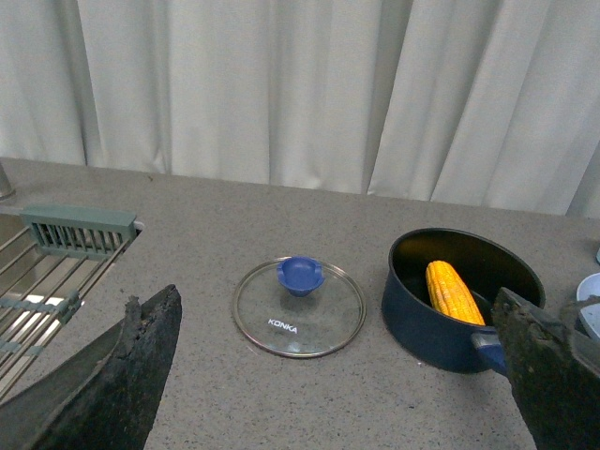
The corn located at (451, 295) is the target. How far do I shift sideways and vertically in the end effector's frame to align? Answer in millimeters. Right: 164 mm / down: 211 mm.
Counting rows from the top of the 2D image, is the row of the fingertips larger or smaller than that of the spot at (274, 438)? Smaller.
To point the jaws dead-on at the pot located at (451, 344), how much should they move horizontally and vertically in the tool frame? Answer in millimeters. Right: 146 mm / down: 224 mm.
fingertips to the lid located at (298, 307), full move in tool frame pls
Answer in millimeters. Left: 11 mm / down: 255 mm / forward: 286 mm.
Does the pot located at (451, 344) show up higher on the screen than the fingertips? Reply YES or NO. NO.
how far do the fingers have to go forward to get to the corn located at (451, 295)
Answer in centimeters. 25 cm.
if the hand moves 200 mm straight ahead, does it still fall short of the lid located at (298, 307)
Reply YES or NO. YES.
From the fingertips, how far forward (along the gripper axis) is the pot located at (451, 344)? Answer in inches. 8 in.
